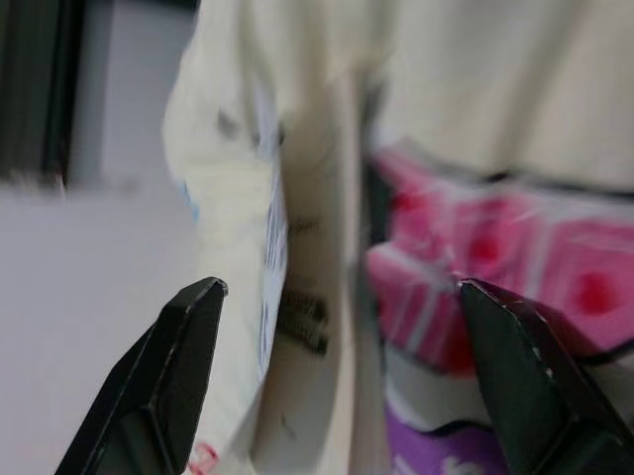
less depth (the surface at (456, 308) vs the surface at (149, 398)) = The surface at (149, 398).
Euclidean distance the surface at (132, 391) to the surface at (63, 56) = 96 centimetres.
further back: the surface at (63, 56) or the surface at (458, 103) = The surface at (63, 56).
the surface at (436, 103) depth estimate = 11 centimetres.
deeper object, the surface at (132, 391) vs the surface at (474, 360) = The surface at (474, 360).
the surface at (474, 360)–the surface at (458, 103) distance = 7 centimetres.
